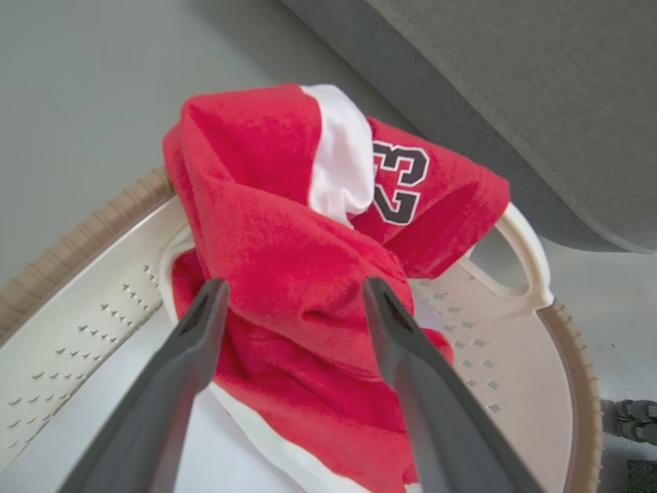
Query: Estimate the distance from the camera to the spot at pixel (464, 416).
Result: about 2.6 in
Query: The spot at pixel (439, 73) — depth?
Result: about 10.2 in
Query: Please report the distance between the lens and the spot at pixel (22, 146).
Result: about 9.4 in
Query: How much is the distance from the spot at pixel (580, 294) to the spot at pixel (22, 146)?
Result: about 24.7 in
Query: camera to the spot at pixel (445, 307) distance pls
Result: about 8.1 in
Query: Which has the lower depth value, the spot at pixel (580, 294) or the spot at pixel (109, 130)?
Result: the spot at pixel (109, 130)
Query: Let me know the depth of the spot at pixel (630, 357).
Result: about 18.1 in
